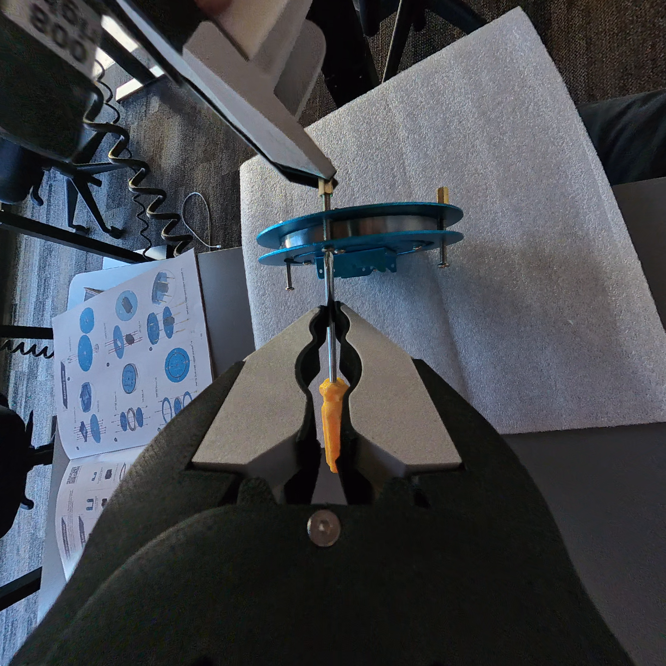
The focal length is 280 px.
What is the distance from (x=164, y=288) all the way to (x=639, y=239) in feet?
1.39

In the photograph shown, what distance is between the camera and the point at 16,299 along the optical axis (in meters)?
2.15

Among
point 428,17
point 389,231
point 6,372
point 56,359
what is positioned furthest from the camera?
point 6,372

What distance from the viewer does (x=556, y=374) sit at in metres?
0.17

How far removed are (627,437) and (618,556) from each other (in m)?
0.07

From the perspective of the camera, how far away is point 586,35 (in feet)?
2.51

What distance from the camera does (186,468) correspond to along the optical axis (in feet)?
0.21

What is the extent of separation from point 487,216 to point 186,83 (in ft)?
0.66

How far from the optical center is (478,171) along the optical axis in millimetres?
202

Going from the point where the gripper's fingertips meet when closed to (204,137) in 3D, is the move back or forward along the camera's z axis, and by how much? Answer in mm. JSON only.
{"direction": "forward", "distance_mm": 1231}

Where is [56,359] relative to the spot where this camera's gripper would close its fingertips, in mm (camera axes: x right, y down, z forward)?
(-403, 54, 256)

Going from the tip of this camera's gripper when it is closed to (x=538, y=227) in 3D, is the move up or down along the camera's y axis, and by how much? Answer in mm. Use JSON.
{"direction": "up", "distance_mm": 55}

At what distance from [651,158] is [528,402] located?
0.969 ft

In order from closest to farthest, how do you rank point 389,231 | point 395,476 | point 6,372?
point 395,476
point 389,231
point 6,372

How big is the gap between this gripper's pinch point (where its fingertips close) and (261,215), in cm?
18.4

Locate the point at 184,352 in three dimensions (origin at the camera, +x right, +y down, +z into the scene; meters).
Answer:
(-0.169, 0.022, 0.318)

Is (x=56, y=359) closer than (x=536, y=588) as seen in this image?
No

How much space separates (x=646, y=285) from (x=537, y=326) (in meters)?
0.06

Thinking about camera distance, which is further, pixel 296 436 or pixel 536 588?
pixel 296 436

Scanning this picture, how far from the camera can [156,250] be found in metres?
1.43

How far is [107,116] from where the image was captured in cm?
176.2

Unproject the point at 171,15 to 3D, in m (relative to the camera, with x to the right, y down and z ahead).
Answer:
(-0.054, -0.107, 0.094)

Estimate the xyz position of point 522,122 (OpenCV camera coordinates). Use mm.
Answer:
(131, -145, 193)

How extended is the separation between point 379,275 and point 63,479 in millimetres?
495

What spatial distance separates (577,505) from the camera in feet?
0.55

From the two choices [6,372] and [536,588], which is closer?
[536,588]

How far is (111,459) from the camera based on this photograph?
0.35 meters
